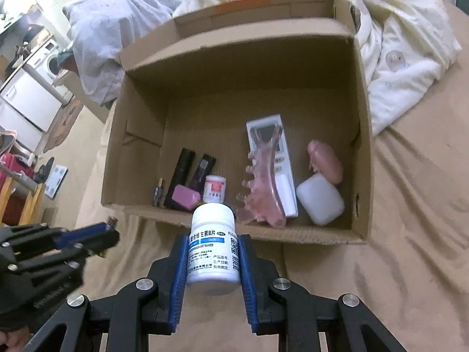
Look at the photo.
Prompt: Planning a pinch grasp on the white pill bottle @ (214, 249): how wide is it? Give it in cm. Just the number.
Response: 2.5

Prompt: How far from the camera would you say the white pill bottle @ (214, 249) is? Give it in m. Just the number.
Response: 0.105

